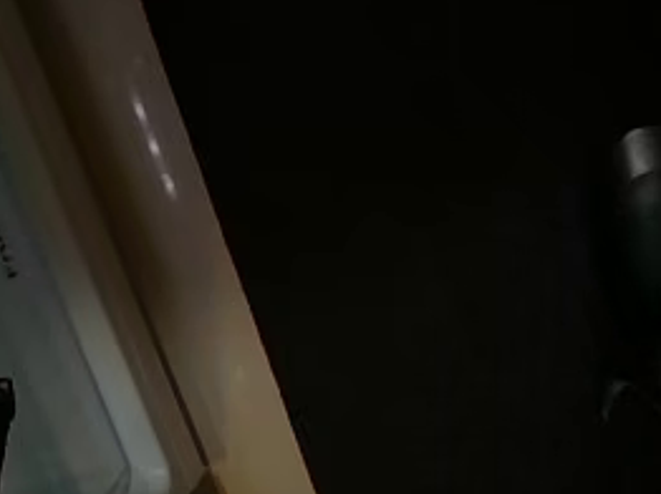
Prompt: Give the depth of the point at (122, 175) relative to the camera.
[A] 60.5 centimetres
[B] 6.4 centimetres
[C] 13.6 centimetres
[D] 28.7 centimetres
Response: A

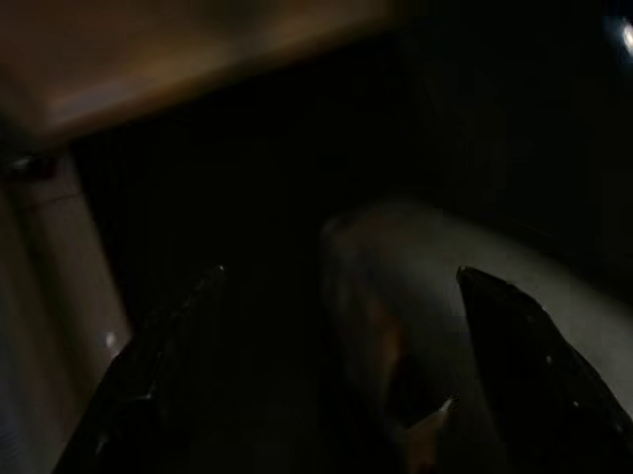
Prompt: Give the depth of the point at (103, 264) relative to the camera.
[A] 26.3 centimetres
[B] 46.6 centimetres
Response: B

